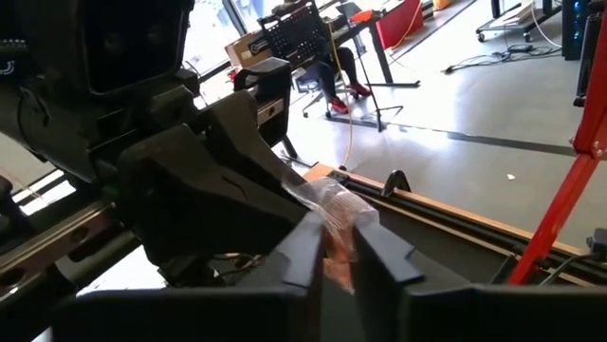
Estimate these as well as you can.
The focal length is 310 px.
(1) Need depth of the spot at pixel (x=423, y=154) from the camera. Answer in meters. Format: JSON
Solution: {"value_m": 2.18}
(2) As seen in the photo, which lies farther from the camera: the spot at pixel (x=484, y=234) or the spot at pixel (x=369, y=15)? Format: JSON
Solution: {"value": "spot at pixel (x=369, y=15)"}
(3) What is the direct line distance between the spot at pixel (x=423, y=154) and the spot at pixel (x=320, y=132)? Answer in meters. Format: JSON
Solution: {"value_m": 1.31}
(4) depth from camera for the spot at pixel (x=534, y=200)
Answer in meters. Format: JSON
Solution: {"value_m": 1.49}
